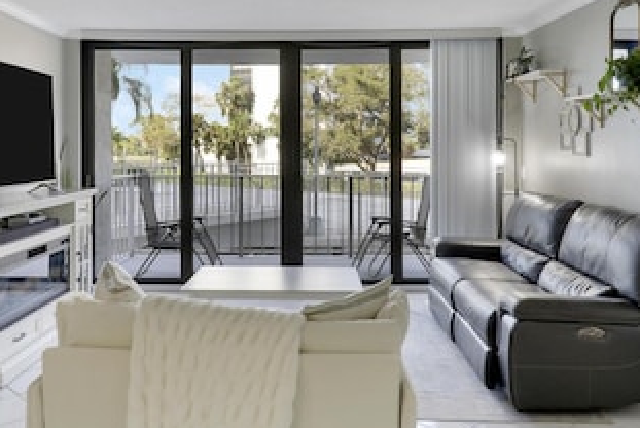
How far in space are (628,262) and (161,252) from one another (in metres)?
4.01

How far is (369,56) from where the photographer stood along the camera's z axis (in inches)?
214

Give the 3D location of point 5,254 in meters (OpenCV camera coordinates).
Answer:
(-1.82, 0.22, 3.40)

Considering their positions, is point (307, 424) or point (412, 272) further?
point (412, 272)

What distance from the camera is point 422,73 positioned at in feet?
17.9

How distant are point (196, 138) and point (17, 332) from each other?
92.9 inches

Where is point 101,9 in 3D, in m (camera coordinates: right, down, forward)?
(-1.66, -1.56, 4.32)

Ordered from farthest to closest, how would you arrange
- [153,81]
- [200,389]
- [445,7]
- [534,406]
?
[153,81] → [445,7] → [534,406] → [200,389]

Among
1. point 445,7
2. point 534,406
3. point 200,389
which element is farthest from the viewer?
point 445,7

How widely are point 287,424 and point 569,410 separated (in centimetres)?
184

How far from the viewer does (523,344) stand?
3.08 m

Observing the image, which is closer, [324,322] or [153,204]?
[324,322]

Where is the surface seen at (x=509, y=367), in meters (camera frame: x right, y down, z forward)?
(0.94, 0.75, 3.12)

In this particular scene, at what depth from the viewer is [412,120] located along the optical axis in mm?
5501

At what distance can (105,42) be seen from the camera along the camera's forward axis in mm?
5187

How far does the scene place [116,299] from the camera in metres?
2.22

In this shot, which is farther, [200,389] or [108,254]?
[108,254]

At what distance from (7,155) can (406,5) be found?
2.94 m

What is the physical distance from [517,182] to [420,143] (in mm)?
918

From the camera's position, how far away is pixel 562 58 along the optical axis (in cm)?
453

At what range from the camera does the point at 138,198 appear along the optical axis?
223 inches

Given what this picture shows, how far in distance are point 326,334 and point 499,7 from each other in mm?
3332

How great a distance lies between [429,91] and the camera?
17.8 feet
